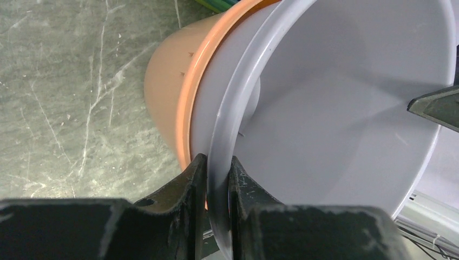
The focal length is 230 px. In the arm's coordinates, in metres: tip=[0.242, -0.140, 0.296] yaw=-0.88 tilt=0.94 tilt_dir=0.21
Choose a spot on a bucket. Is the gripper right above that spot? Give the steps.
Bucket: pixel (321, 66)
Spot straight below the gripper: (134, 127)
Gap right in the image ≈ 0.146 m
Gap up in the image ≈ 0.079 m
Image right, in the arm's axes = (cos(yaw), sin(yaw)) = (cos(-0.88), sin(-0.88)) = (0.637, -0.771)
Image up, in the arm's axes = (-sin(yaw), cos(yaw)) = (0.771, 0.637)
Move = gap right * image right + gap up * image up = 0.146 * (0.637, -0.771) + 0.079 * (0.771, 0.637) = (0.154, -0.062) m
Target = tip + move = (0.242, -0.140) + (0.154, -0.062) = (0.396, -0.202) m
Length of the move = sqrt(0.154^2 + (-0.062)^2) = 0.166 m
Lined up (within 0.02 m)? 0.166 >= 0.02, so no
